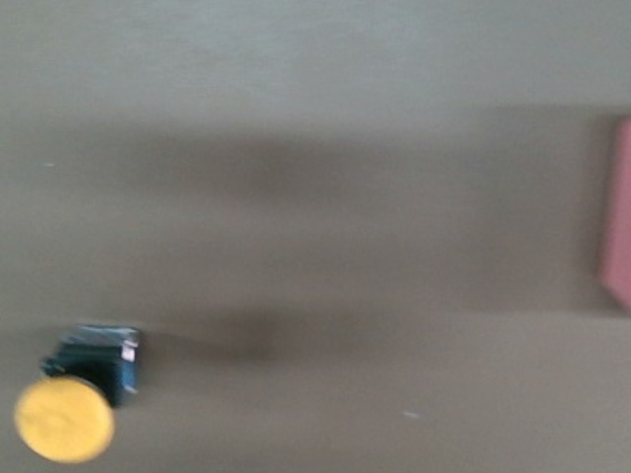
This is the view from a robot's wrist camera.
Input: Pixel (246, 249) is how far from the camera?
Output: 13.3in
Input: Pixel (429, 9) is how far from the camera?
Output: 12.6in
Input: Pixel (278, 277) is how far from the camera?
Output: 13.5in
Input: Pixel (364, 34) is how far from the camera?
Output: 12.6in
